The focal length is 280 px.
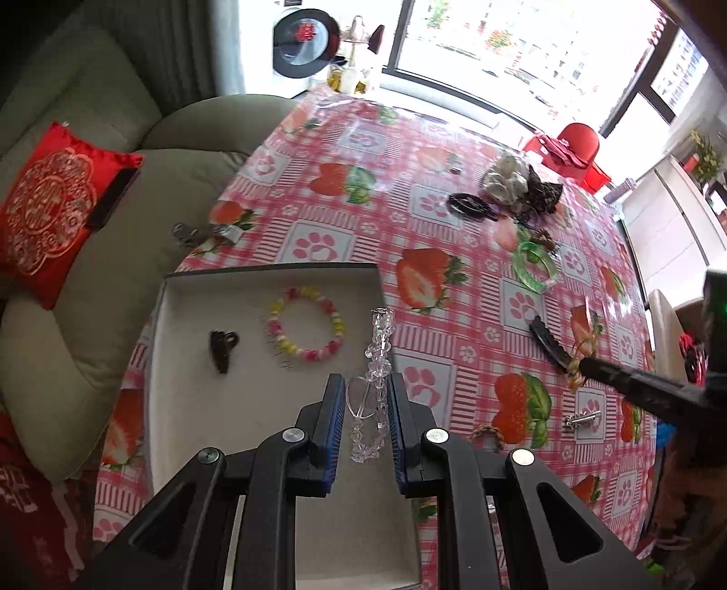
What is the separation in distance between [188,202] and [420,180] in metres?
0.397

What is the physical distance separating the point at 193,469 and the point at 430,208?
1.206 ft

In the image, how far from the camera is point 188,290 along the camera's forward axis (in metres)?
0.236

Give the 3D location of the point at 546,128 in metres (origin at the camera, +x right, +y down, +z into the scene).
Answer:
(1.494, -1.506, 1.602)

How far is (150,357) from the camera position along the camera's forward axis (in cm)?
18.7

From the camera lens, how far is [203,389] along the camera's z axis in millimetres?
211

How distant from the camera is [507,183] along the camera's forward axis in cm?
36.7

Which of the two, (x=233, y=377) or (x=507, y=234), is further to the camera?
(x=507, y=234)

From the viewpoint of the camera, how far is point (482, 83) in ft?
5.082

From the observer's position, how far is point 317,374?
0.235 meters

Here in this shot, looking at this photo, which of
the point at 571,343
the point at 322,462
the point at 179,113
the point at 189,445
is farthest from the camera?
the point at 179,113

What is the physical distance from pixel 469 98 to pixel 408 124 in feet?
6.167

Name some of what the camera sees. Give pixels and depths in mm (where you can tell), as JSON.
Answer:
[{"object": "beige sofa", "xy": [163, 200], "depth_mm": 393}, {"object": "green bangle", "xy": [534, 270]}, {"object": "clear crystal bead bracelet", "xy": [380, 354]}, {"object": "white tray", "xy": [273, 277], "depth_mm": 249}, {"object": "red cushion", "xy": [55, 209]}, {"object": "strawberry-print tabletop", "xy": [336, 218], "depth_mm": 318}]

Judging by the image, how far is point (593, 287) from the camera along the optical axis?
1.153 ft

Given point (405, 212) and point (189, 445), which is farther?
point (405, 212)

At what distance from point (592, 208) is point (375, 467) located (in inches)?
27.57

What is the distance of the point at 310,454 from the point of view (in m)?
0.074

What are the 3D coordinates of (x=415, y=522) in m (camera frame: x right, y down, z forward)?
(0.038, 0.164, 0.169)
